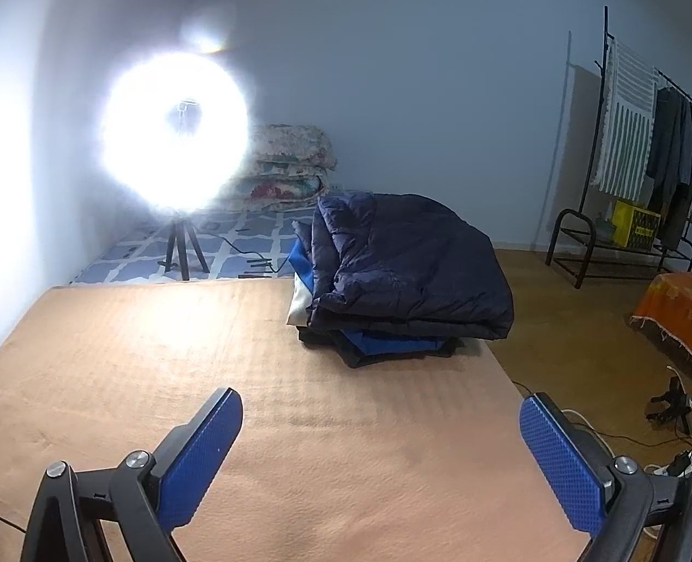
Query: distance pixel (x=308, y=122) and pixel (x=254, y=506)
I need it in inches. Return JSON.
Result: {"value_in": 62.7}
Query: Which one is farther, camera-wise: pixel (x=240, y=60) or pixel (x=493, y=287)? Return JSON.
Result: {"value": "pixel (x=240, y=60)"}
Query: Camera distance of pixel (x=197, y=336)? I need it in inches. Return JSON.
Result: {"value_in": 20.9}
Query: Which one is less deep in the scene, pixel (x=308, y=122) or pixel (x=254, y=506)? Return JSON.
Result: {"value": "pixel (x=254, y=506)"}
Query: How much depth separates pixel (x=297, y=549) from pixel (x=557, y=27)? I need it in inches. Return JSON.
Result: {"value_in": 41.1}
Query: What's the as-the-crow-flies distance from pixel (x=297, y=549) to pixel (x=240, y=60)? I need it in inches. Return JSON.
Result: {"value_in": 68.8}
